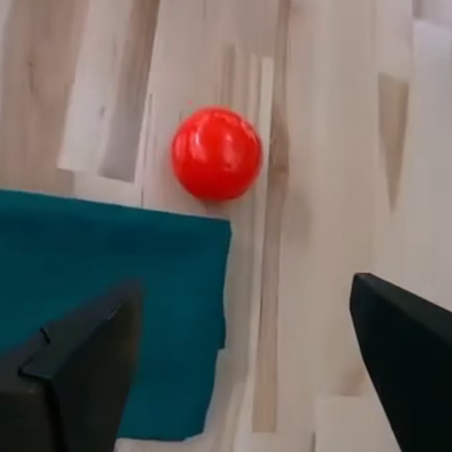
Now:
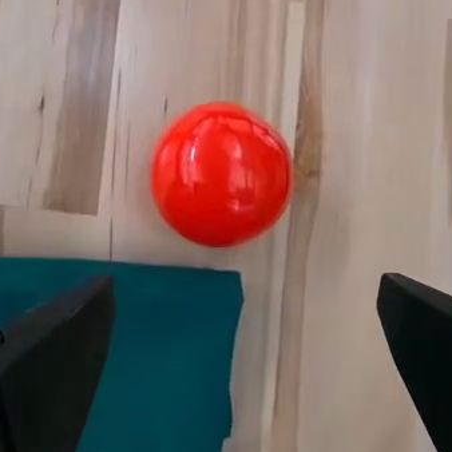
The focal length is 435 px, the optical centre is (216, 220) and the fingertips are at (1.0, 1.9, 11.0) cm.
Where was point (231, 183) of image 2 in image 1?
[223, 155]
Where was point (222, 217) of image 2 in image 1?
[217, 176]
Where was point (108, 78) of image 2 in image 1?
[143, 98]
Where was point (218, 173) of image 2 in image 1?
[214, 148]
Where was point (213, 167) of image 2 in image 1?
[211, 144]
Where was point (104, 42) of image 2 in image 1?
[142, 77]
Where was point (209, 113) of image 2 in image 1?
[208, 111]
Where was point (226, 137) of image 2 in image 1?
[220, 125]
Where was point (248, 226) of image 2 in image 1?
[234, 183]
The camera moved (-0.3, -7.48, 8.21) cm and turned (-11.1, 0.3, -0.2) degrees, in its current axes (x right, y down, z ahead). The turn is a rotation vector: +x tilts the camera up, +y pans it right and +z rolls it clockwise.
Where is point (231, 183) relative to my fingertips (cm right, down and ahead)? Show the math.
Match in image 1: (223, 155)
Lens distortion: small
Without the rotation = (223, 155) rotated by (11.1, -0.3, 0.2) degrees = (221, 65)
Disparity in y = 65 − 183 = -118 px
Pixels from centre = 65 − 220 = -155 px
Depth = (focal length × move down − pixels from centre × move ahead) / disparity = (435 × (-7.48) − (-155) × 8.21) / (-118) = (-3253.8 − (-1272.55)) / (-118) = -1981.25 / (-118) = 16.8 cm
Right of the camera = (x − centre x) × depth / focal length = (231 − 216) × 16.8 / 435 = 0.6 cm
Down from the camera = (y − centre y) × depth / focal length = (183 − 220) × 16.8 / 435 = -1.4 cm
Offset = (right, down, depth) − fingertips = (0.6, -1.4, 16.8) − (1.0, 1.9, 11.0) = (-0.4, -3.3, 5.8) cm
Between the fingers? no
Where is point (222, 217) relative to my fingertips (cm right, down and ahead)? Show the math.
Match in image 1: (217, 176)
Lens distortion: small
Without the rotation = (217, 176) rotated by (11.1, -0.3, 0.2) degrees = (215, 88)
Disparity in y = 88 − 217 = -129 px
Pixels from centre = 88 − 220 = -132 px
Depth = (focal length × move down − pixels from centre × move ahead) / disparity = (435 × (-7.48) − (-132) × 8.21) / (-129) = (-3253.8 − (-1083.72)) / (-129) = -2170.08 / (-129) = 16.8 cm
Right of the camera = (x − centre x) × depth / focal length = (222 − 216) × 16.8 / 435 = 0.2 cm
Down from the camera = (y − centre y) × depth / focal length = (217 − 220) × 16.8 / 435 = -0.1 cm
Offset = (right, down, depth) − fingertips = (0.2, -0.1, 16.8) − (1.0, 1.9, 11.0) = (-0.8, -2.0, 5.8) cm
Between the fingers? no
